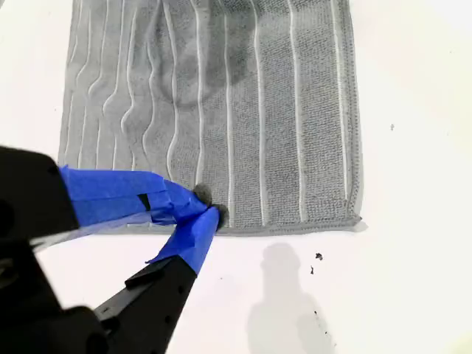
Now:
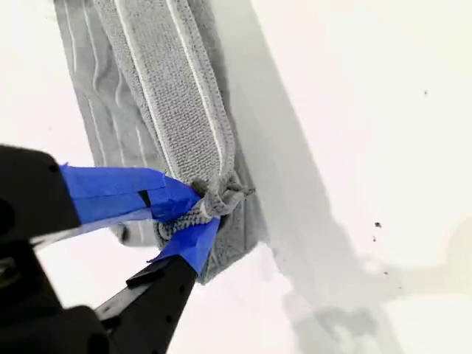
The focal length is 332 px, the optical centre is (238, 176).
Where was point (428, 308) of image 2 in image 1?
out of view
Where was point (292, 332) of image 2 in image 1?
out of view
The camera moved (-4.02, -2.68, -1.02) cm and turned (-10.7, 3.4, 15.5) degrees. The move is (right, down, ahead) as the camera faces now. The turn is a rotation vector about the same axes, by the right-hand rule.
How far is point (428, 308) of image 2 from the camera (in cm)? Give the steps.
In image 1: out of view, so can't triangulate
Estimated depth ≈ 17.8 cm
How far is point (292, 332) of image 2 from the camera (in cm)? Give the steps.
In image 1: out of view, so can't triangulate
Estimated depth ≈ 22.1 cm
